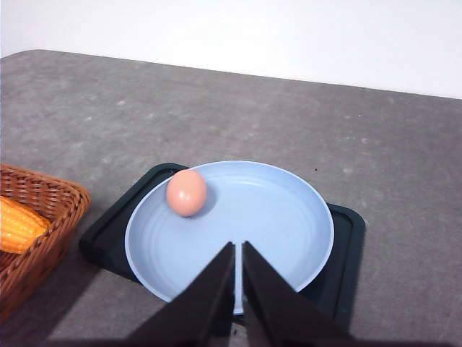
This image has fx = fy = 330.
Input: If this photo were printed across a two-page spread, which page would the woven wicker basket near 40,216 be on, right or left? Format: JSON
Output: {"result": "left"}
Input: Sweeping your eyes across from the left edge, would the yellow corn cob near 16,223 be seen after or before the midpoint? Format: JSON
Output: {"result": "before"}
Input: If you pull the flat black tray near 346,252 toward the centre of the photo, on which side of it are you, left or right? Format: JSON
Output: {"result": "left"}
